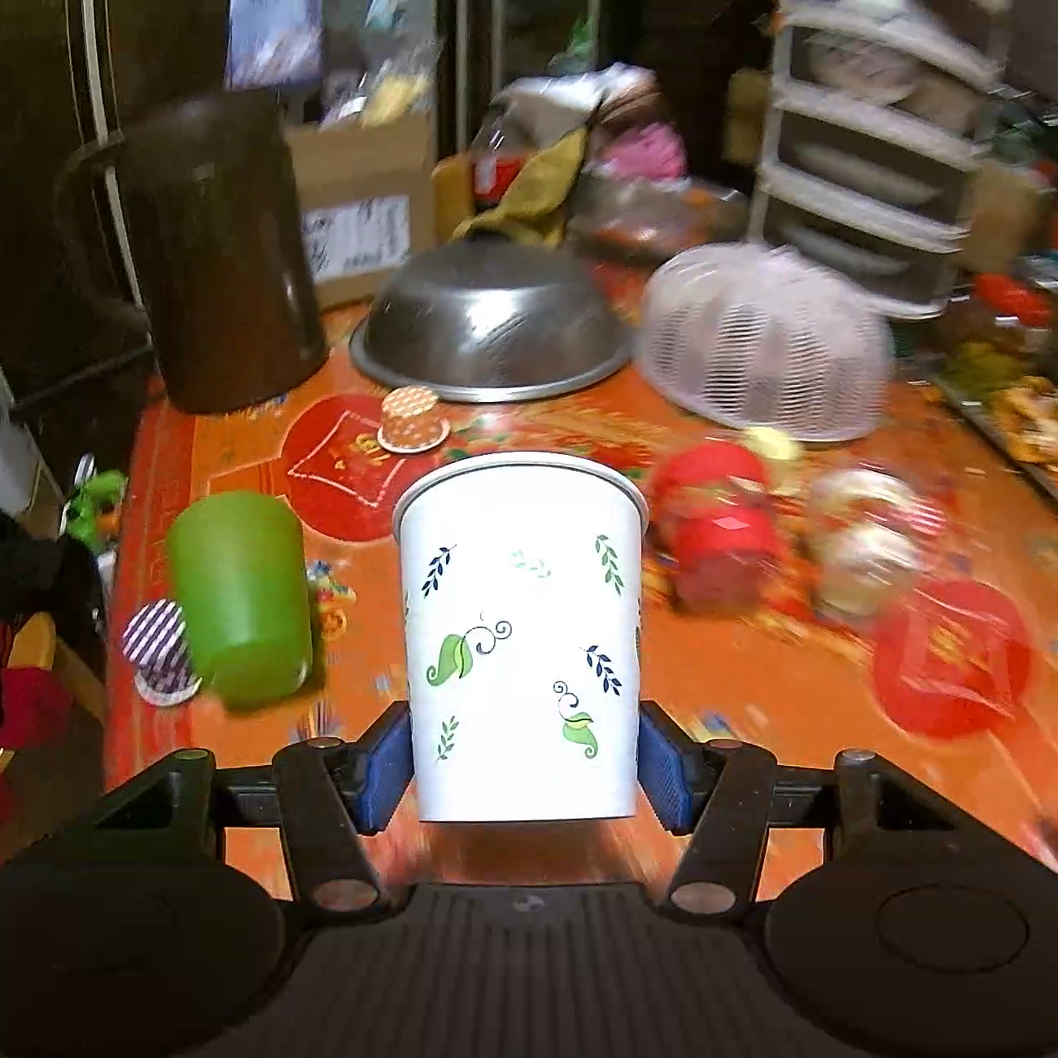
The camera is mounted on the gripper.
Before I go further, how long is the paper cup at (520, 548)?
about 7.8 cm

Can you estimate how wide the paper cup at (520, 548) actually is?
about 5.3 cm

